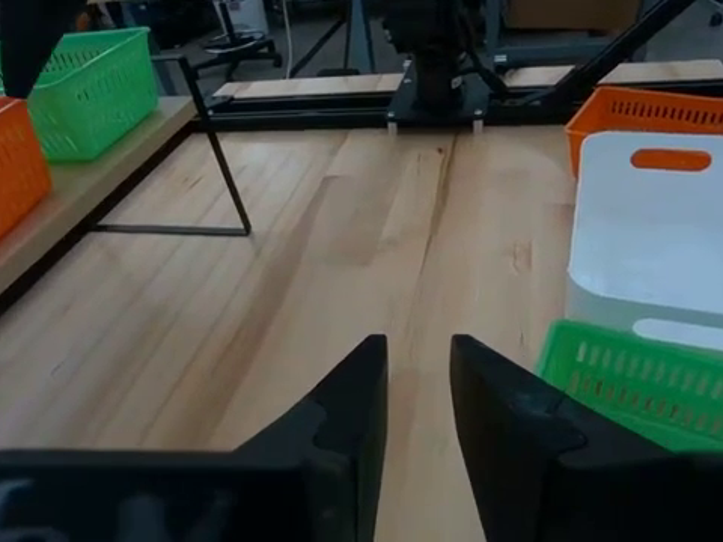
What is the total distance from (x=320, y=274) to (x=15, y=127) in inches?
9.59

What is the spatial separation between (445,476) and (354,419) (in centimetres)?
25.0

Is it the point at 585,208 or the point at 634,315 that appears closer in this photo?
the point at 634,315

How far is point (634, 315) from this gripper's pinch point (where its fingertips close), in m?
0.209

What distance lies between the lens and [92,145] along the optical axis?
0.336m

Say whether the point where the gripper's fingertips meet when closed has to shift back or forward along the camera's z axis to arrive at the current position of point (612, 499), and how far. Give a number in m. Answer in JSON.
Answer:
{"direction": "back", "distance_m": 0.062}

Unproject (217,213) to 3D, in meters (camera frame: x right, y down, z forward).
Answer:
(-0.160, -0.065, 0.551)

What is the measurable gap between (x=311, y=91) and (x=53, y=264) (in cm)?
43.8

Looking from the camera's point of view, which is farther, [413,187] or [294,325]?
[413,187]

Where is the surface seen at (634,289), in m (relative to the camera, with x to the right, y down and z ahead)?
(0.214, 0.015, 0.371)

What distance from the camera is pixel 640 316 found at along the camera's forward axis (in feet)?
0.868

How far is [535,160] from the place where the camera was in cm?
53.6

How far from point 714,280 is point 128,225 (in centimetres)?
57.4

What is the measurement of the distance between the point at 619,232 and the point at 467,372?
0.396m

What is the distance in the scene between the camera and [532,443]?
0.063 m

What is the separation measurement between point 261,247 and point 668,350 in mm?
359

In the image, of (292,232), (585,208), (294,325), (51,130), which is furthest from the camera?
(292,232)

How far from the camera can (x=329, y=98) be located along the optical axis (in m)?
0.697

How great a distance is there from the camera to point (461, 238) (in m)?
0.453

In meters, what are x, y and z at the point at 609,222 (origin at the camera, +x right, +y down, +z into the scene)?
(0.222, -0.044, 0.426)

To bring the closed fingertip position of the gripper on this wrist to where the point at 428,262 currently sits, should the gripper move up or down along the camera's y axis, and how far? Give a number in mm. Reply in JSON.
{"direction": "up", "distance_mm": 28}

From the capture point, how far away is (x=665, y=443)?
0.923ft

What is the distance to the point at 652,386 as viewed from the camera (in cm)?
27.6

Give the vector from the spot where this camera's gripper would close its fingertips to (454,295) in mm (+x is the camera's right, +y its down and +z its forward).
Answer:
(62, 0, 290)

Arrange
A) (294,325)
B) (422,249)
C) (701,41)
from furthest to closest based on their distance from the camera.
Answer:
(701,41) → (422,249) → (294,325)

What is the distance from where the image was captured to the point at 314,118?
26.39 inches

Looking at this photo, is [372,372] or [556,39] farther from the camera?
[556,39]
